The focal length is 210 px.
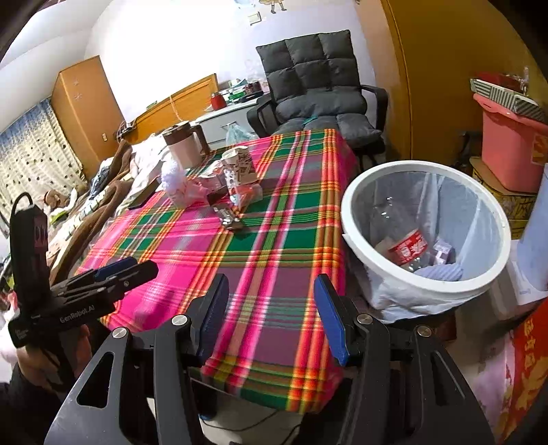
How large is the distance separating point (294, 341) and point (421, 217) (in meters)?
0.315

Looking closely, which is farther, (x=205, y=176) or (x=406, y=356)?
(x=205, y=176)

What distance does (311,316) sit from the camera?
16.7 centimetres

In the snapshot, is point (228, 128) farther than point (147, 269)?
Yes

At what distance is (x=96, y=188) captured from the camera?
113.3cm

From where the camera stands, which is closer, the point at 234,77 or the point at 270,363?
the point at 270,363

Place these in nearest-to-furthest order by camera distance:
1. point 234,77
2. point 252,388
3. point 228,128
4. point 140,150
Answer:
point 252,388 → point 228,128 → point 234,77 → point 140,150

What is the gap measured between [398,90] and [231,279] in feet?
2.168

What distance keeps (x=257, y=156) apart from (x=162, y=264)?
0.319 metres

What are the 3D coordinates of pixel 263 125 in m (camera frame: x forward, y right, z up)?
(0.775, -0.019, 0.404)

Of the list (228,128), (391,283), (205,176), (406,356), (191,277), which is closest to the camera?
(406,356)

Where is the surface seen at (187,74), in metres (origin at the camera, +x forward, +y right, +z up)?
(1.261, -0.643, 1.208)

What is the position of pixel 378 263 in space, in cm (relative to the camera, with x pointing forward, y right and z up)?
(17.4, 10.2, -3.4)

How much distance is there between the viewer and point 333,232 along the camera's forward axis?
9.12 inches

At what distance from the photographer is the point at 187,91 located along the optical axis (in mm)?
1302

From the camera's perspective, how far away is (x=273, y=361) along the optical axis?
0.146 m

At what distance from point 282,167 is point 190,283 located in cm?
27.0

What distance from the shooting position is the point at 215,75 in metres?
1.187

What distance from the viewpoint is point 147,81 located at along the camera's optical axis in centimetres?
138.6

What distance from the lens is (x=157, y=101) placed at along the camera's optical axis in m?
1.509

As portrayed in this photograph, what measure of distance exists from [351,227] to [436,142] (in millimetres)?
529

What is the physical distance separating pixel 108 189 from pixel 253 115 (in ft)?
2.644

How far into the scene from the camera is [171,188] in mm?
321
